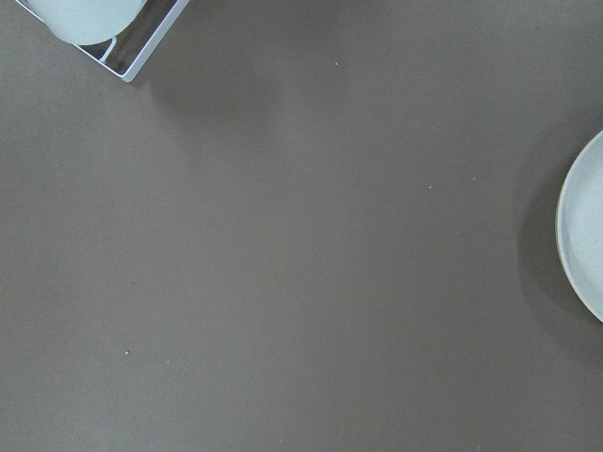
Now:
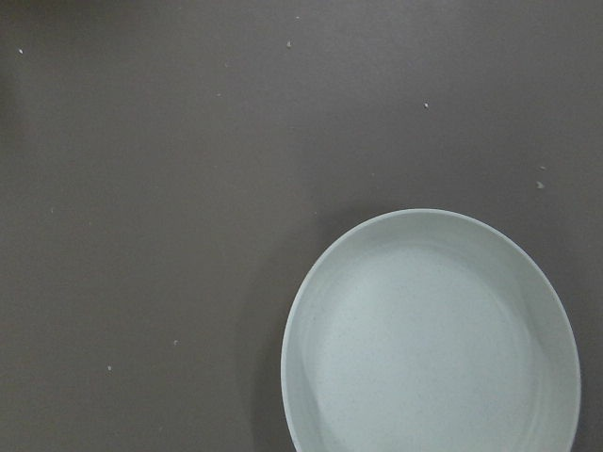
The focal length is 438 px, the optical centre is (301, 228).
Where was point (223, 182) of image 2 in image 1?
[528, 69]
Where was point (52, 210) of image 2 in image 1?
[404, 73]
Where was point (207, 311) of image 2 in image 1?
[501, 165]
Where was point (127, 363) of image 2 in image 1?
[441, 189]
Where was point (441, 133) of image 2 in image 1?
out of view
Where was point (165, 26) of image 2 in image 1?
out of view
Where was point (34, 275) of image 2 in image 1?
[388, 117]
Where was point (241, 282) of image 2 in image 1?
[529, 149]
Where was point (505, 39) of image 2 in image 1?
out of view
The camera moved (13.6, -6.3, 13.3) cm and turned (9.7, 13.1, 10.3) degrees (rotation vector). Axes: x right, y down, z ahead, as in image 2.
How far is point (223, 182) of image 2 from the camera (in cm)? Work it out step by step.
In image 1: (528, 69)
Lens distortion: small
With the camera's turn undone = (528, 69) rotated by (-9.7, -13.1, -10.3) degrees = (384, 133)
Disparity in x = 384 - 223 = 161 px
Pixels from centre = 384 - 301 = 83 px
Depth = (focal length * move right - pixels from centre * move ahead) / disparity = (438 * 13.6 - 83 * 13.3) / 161 = (5956.8 - 1103.9) / 161 = 4852.9 / 161 = 30.1 cm
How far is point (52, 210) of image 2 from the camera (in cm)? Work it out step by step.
In image 1: (404, 73)
Lens distortion: small
With the camera's turn undone = (404, 73) rotated by (-9.7, -13.1, -10.3) degrees = (279, 149)
Disparity in x = 279 - 52 = 227 px
Pixels from centre = 279 - 301 = -22 px
Depth = (focal length * move right - pixels from centre * move ahead) / disparity = (438 * 13.6 - (-22) * 13.3) / 227 = (5956.8 - (-292.6)) / 227 = 6249.4 / 227 = 27.5 cm
